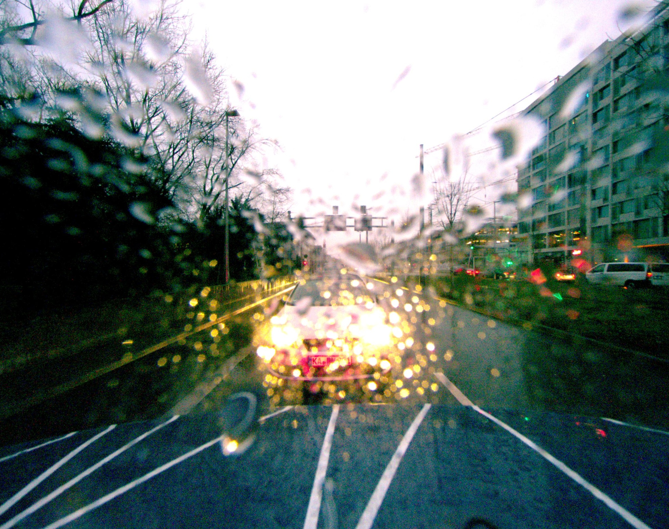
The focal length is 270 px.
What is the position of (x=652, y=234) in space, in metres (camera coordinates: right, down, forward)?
(38.46, -3.59, 31.98)

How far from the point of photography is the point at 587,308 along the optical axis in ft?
29.4

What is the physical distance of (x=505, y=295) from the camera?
1299 cm

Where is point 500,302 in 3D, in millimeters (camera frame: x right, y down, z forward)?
(6655, 1540, 10631)

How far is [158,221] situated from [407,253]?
62.0 feet

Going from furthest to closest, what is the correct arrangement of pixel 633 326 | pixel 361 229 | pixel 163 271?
pixel 361 229 > pixel 163 271 > pixel 633 326

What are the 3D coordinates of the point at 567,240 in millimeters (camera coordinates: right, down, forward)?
(40457, -4052, 46166)

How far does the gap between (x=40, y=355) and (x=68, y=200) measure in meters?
5.88

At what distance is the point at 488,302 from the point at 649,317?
4.29 meters

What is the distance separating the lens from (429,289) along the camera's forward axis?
1632 cm

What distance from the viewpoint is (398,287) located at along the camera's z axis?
64.5ft

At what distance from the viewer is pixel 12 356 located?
12.6 feet

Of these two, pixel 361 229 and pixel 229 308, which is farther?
pixel 361 229

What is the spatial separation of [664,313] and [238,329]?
40.7 ft

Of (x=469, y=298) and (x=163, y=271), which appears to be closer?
(x=163, y=271)

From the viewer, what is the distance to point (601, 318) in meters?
7.28

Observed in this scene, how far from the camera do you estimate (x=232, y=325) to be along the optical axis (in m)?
8.23

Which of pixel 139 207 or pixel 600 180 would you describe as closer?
pixel 139 207

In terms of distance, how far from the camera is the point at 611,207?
3673 cm

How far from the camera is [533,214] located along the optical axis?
5451 centimetres

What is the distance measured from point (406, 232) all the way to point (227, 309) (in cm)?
1726

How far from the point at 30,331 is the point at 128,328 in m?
1.92

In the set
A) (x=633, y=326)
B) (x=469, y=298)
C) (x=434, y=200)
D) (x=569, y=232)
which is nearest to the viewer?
(x=633, y=326)
